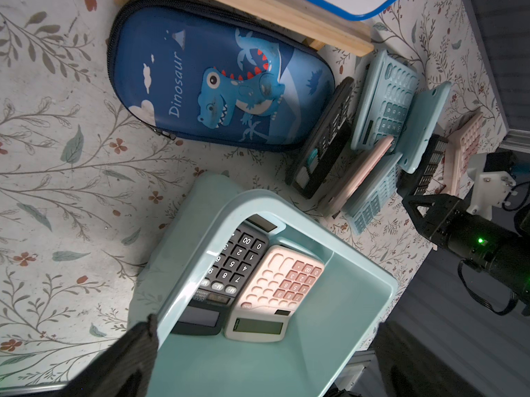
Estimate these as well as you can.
What distance lies between the blue dinosaur case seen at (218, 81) and the tips of the gripper, in mm? No need to be exact. Number only. 198
What distance lies between the pink calculator seen at (285, 275) and the tips of the gripper, in mm? No need to be exact. Number only. 253
